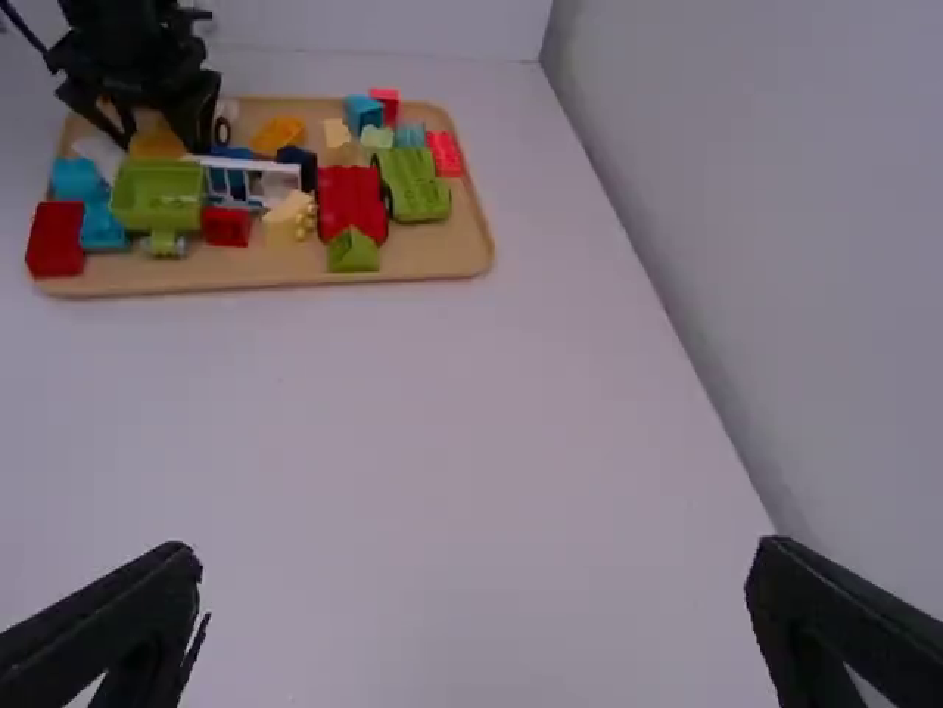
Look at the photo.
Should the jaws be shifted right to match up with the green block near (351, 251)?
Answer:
nope
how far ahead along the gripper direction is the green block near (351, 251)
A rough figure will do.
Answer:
0.40 m
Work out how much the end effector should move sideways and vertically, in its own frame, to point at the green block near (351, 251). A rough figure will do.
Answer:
left by 0.10 m, then down by 0.06 m
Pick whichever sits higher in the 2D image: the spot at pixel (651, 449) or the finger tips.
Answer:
the spot at pixel (651, 449)
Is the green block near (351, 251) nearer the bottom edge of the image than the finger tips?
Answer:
nope
